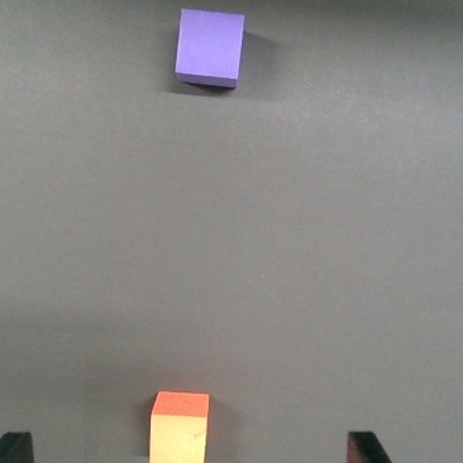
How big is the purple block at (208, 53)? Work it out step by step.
True size ≈ 6.6 cm
Opposite edges: (205, 83), (213, 12)
Size in the image = sqrt((213 - 205)^2 + (83 - 12)^2) = 71 px
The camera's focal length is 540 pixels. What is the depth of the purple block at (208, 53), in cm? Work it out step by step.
Depth = focal length * true size / size in the image = 540 * 6.6 / 71 = 50.2 cm
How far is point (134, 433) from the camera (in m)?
0.65
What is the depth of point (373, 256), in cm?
60.1
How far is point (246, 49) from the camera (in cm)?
56.7
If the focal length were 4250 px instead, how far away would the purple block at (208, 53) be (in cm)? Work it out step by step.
Depth = focal length * true size / size in the image = 4250 * 6.6 / 71 = 395.1 cm
